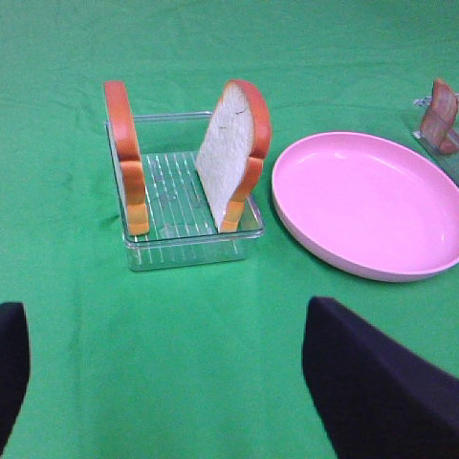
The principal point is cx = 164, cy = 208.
I need the 3D location of the crust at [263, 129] in the camera's coordinate frame (x right, y down, z forward). What is it in mm? (86, -69, 412)
Give the bread slice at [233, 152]'s coordinates in the camera frame, in mm, with axes x right, y down, z forward. (67, -54, 456)
